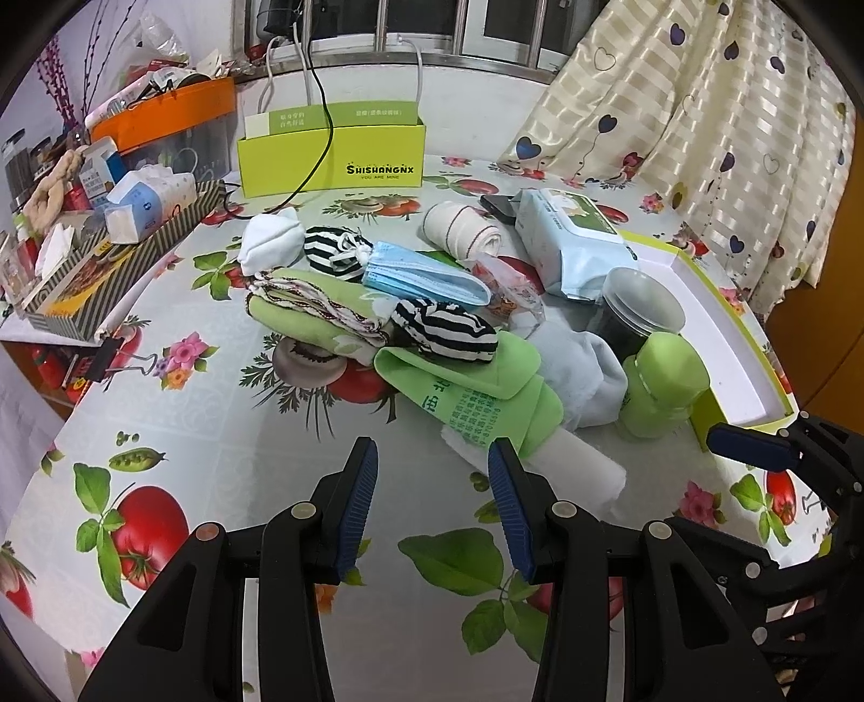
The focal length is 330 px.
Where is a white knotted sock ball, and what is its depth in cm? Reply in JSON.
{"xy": [268, 241], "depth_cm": 23.8}
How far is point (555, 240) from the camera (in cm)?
24.8
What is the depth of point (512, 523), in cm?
8.3
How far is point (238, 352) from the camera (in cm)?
21.2
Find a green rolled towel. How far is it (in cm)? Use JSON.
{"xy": [302, 319], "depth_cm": 20.2}
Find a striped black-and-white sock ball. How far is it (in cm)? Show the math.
Position in the image: (446, 332)
Endpoints: (438, 356), (448, 303)
Apparent size = √((448 - 438)² + (356 - 303)²) = 54 px
True size ≈ 3.1 cm
Depth = focal length · true size / apparent size = 330 · 3.1 / 54 = 18.9 cm
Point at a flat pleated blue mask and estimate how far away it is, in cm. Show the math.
Position in the image: (426, 278)
Endpoints: (366, 261), (489, 301)
Apparent size = √((489 - 366)² + (301 - 261)²) = 129 px
True size ≈ 8.5 cm
Depth = focal length · true size / apparent size = 330 · 8.5 / 129 = 21.7 cm
